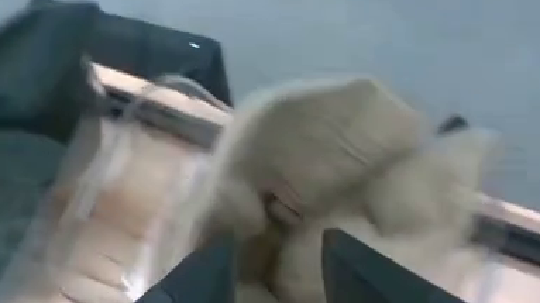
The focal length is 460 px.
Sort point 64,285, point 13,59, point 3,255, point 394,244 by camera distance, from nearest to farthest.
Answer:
point 394,244, point 13,59, point 3,255, point 64,285

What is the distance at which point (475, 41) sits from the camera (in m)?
1.46

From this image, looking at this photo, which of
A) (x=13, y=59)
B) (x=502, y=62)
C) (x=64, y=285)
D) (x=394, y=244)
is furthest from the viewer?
(x=502, y=62)

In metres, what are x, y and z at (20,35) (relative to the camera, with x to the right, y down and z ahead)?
(-0.147, -0.068, 0.259)

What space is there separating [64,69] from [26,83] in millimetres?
33

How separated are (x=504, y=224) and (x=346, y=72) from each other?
3.642 feet

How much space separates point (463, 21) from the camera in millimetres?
1489

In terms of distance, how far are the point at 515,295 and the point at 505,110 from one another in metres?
1.13

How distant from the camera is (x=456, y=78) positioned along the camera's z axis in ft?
4.62

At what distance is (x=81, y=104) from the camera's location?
33.2 centimetres

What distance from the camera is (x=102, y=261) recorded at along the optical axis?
381mm

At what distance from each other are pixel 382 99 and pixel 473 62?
132.5 centimetres

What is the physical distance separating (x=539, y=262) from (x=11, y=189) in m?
0.39

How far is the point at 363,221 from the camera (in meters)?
0.25

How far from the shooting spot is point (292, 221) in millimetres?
283

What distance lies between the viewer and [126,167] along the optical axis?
417 millimetres

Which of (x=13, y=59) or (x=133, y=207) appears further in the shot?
(x=133, y=207)

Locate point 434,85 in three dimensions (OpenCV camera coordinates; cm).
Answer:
(48.5, -19.5, 139.9)

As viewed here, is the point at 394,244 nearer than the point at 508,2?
Yes

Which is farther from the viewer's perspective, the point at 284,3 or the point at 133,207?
the point at 284,3

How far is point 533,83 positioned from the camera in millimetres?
1390

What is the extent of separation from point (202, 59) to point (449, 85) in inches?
32.80

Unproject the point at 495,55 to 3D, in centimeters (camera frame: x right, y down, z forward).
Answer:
(67.7, -28.8, 143.4)
